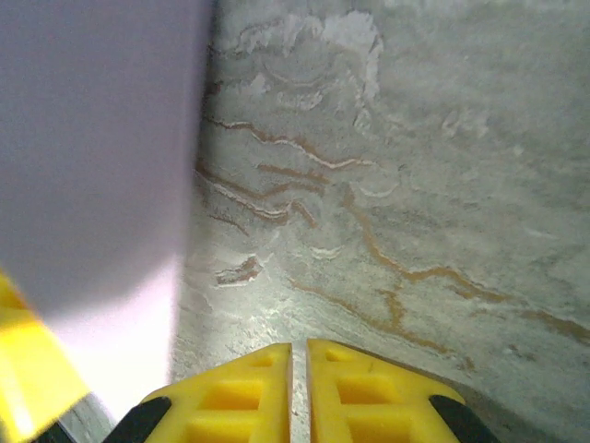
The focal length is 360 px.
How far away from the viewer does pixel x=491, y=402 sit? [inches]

Somewhere near 2.7 inches.

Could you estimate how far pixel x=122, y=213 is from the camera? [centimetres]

I'd say 12.5 centimetres.

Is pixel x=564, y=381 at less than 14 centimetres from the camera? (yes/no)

Yes.

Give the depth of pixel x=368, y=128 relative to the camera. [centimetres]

The camera is 7.4 centimetres from pixel x=368, y=128.

